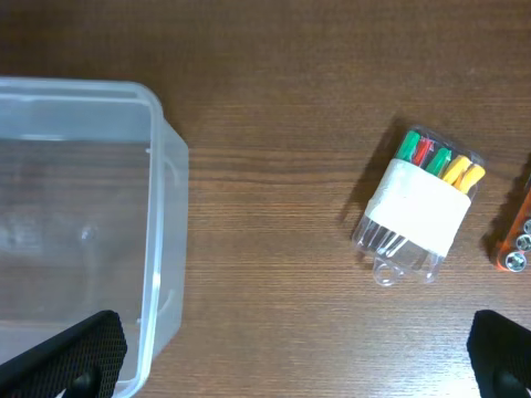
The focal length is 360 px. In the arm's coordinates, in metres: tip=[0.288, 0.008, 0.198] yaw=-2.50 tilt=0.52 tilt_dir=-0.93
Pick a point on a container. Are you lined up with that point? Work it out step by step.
Container: pixel (420, 202)
Going straight down, the gripper lands at: (292, 261)
Gap right in the image ≈ 0.100 m
Gap up in the image ≈ 0.048 m
Image right, in the arm's axes = (cos(yaw), sin(yaw)) = (cos(-2.50), sin(-2.50)) = (-0.801, -0.598)
Image up, in the arm's axes = (-sin(yaw), cos(yaw)) = (0.598, -0.801)
Move = gap right × image right + gap up × image up = 0.100 × (-0.801, -0.598) + 0.048 × (0.598, -0.801) = (-0.051, -0.098) m
Target = tip + move = (0.288, 0.008) + (-0.051, -0.098) = (0.237, -0.090) m
Distance to move = √((-0.051)² + (-0.098)²) = 0.110 m
Lined up (within 0.02 m)? 0.110 ≥ 0.02, so no
